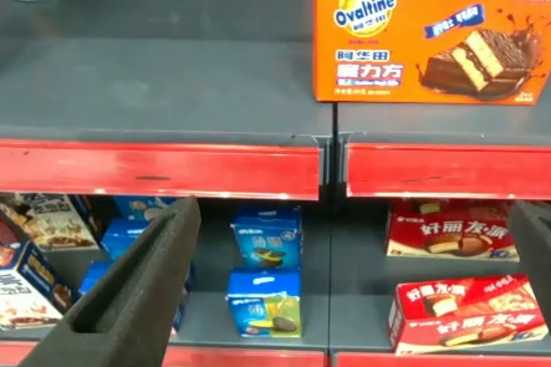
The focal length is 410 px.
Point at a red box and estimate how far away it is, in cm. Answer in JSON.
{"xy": [452, 315], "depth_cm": 52.1}
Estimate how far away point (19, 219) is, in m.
0.637
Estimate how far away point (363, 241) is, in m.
0.727
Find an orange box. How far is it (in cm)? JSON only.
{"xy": [467, 51], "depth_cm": 27.8}
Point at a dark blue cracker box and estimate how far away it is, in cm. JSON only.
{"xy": [268, 228], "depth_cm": 58.9}
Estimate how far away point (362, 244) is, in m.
0.725
